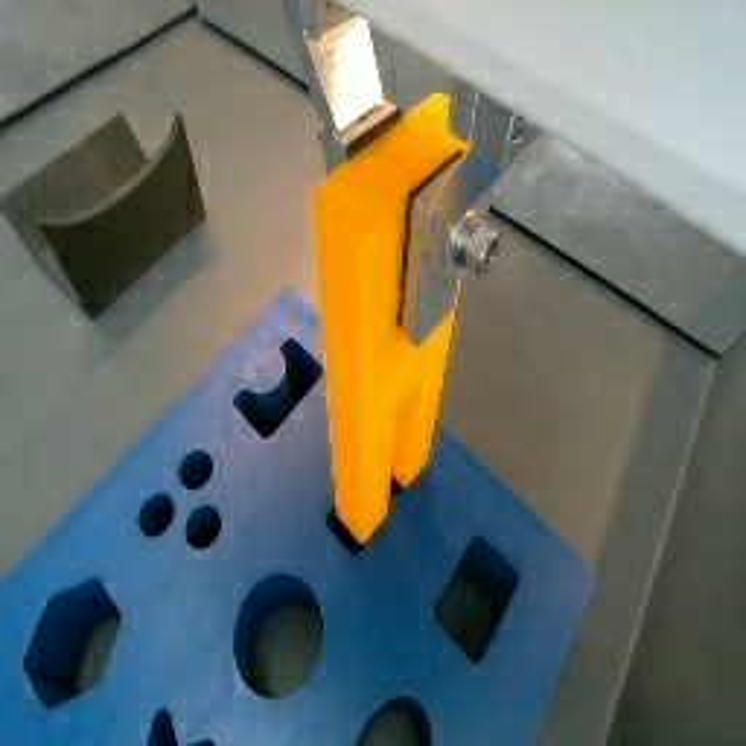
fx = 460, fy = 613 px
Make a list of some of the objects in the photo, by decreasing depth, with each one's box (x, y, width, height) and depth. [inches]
gray curved block: [0, 117, 204, 201], 12.9 in
blue board with holes: [0, 291, 594, 455], 8.9 in

